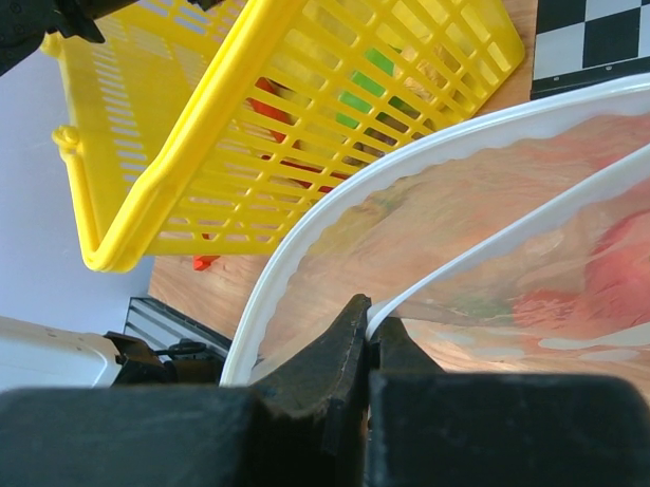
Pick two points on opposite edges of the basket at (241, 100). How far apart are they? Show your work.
Actual size ~ 34.9 cm
Edge pixels: (58, 144), (492, 92)
Size in the image = sqrt((492 - 58)**2 + (144 - 92)**2) = 437 px
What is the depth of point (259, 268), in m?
0.577
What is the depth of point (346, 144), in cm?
32.5
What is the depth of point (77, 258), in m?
0.726
